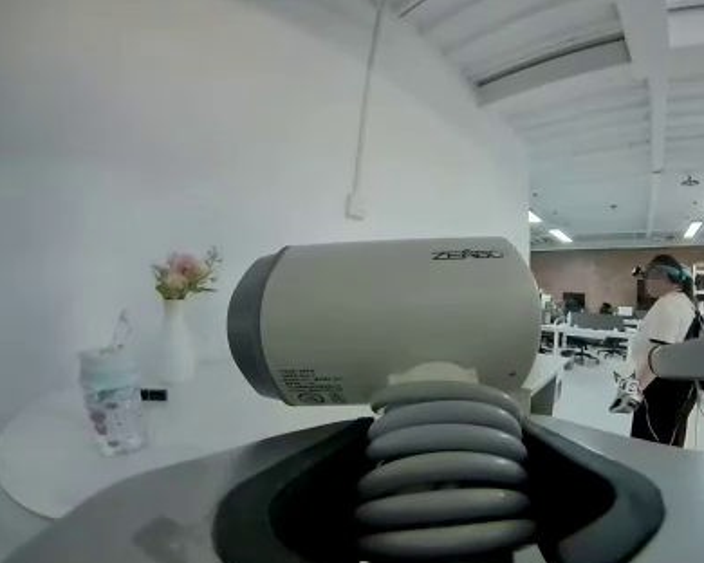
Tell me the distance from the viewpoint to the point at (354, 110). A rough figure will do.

110 centimeters.

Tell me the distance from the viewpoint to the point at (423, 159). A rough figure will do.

134 centimeters.

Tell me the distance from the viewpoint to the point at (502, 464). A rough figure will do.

6 centimeters.

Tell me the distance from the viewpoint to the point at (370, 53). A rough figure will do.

112 centimeters.

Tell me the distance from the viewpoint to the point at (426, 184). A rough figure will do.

136 centimeters.

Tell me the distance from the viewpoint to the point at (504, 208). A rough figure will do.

187 centimeters.

